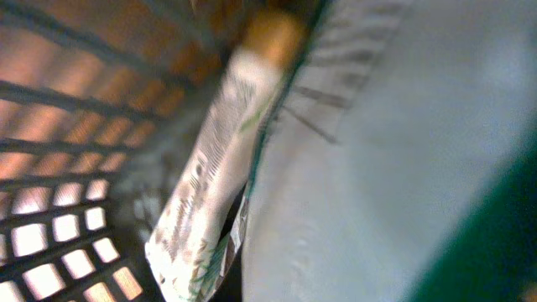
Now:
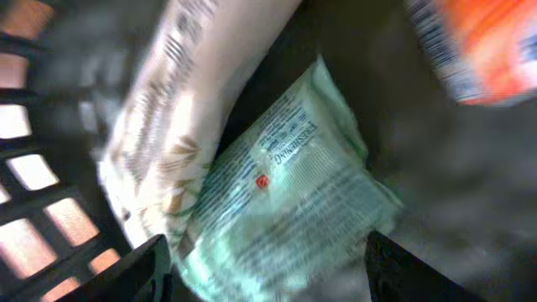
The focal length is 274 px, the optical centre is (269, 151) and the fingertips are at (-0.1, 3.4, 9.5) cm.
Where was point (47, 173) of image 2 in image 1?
[113, 250]
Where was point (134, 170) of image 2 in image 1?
[170, 252]
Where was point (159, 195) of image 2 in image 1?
[185, 269]
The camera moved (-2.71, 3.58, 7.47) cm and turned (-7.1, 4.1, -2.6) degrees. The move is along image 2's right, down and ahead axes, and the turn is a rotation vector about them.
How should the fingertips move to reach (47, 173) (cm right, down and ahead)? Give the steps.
In image 1: (113, 250)
Lens distortion: small
Corrected for the turn = (113, 250) rotated by (7.1, -4.1, 2.6) degrees = (88, 209)
Disparity in x = 88 - 47 = 41 px
Pixels from centre = 88 - 269 = -181 px
Depth = (focal length * move right - pixels from centre * move ahead) / disparity = (274 * (-2.71) - (-181) * 7.47) / 41 = (-742.54 - (-1352.07)) / 41 = 609.53 / 41 = 14.9 cm
Right of the camera: about -12.3 cm
Down from the camera: about 1.2 cm
Offset = (right, down, depth) - fingertips = (-12.3, 1.2, 14.9) - (-0.1, 3.4, 9.5) = (-12.2, -2.2, 5.4) cm
Between the fingers? no
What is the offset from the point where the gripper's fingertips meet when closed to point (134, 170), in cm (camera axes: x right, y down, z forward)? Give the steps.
In image 1: (170, 252)
Lens distortion: small
Corrected for the turn = (170, 252) rotated by (7.1, -4.1, 2.6) degrees = (148, 212)
Disparity in y = 212 - 170 = 42 px
Pixels from centre = 212 - 151 = 61 px
Depth = (focal length * move down - pixels from centre * move ahead) / disparity = (274 * 3.58 - 61 * 7.47) / 42 = (980.92 - 455.67) / 42 = 525.25 / 42 = 12.5 cm
Right of the camera = (x - centre x) * depth / focal length = (134 - 269) * 12.5 / 274 = -6.2 cm
Down from the camera = (y - centre y) * depth / focal length = (170 - 151) * 12.5 / 274 = 0.9 cm
Offset = (right, down, depth) - fingertips = (-6.2, 0.9, 12.5) - (-0.1, 3.4, 9.5) = (-6.1, -2.5, 3.0) cm
Between the fingers? no
